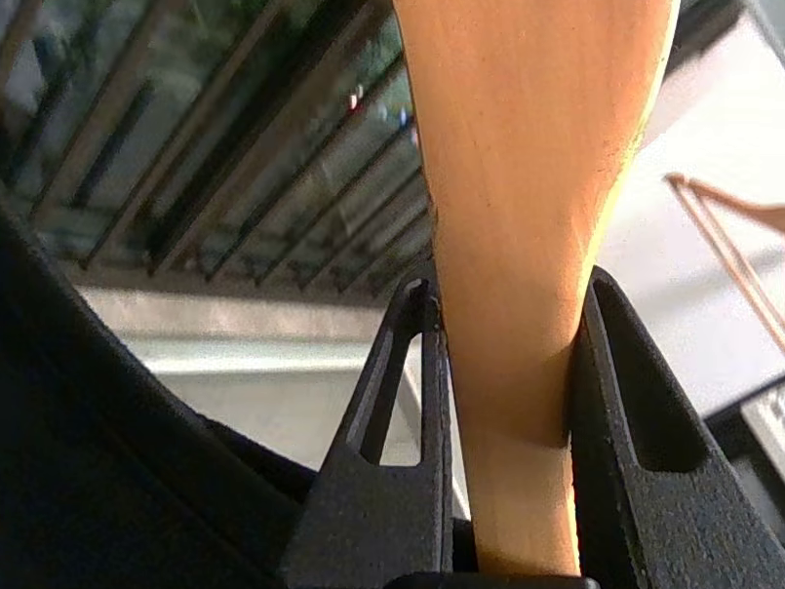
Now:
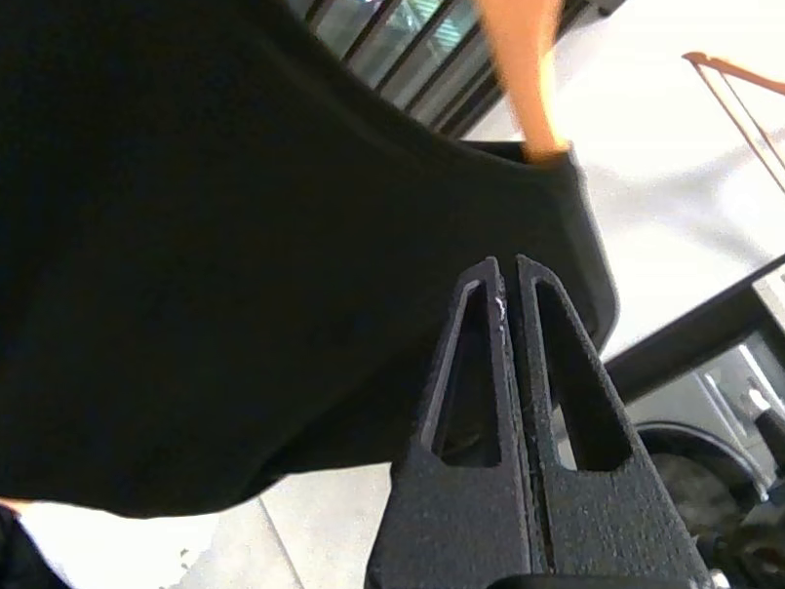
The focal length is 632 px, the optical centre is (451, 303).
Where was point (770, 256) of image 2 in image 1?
[757, 383]
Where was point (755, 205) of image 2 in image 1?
[742, 333]
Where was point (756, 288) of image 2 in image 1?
[745, 413]
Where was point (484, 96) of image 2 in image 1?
hidden
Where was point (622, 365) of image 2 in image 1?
hidden
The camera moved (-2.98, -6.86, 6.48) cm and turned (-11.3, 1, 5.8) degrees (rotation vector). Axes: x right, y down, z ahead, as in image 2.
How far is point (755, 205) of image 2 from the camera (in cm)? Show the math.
In image 1: (742, 333)
Lens distortion: small
Corrected for the turn = (742, 333) rotated by (11.3, -1, -5.8) degrees = (728, 179)
Shift in x = 728 - 755 = -27 px
Pixels from centre = 728 - 451 = 277 px
Depth = (focal length · move right - pixels from centre · move ahead) / shift = (632 · (-2.98) - 277 · 6.48) / (-27) = (-1883.36 - 1794.96) / (-27) = -3678.32 / (-27) = 136.2 cm
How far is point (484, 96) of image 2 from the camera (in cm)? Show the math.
In image 1: hidden, so can't triangulate
Depth ≈ 160.4 cm
